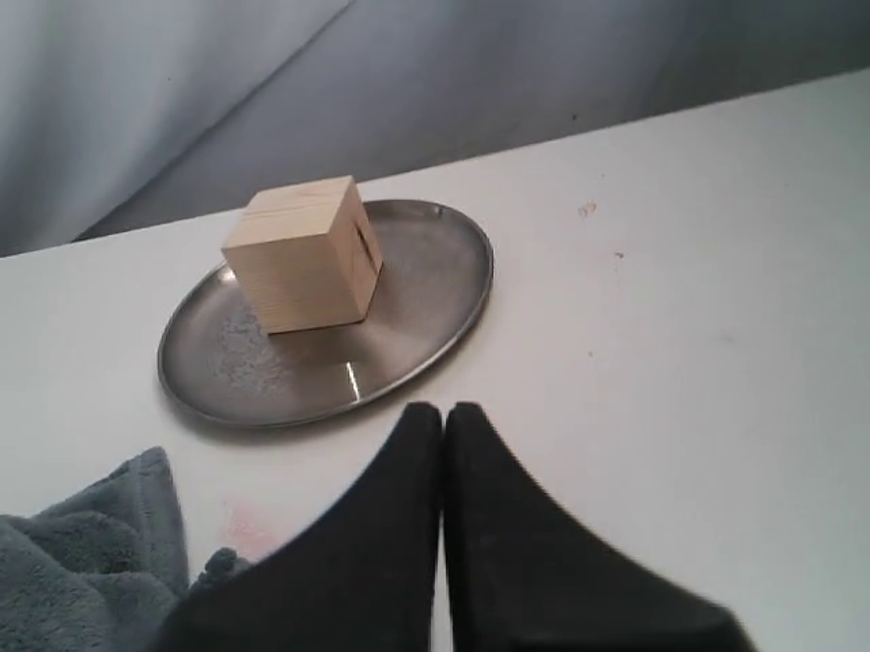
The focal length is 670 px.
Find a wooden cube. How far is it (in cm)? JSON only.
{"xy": [302, 253], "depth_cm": 45.2}
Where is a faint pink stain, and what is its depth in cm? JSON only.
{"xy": [248, 522], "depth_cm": 37.5}
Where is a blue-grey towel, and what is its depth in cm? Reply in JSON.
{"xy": [82, 563], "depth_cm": 31.3}
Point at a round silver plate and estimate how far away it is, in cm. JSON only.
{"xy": [423, 272], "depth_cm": 51.7}
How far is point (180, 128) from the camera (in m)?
0.91
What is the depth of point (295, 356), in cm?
47.7
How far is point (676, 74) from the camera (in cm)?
85.2
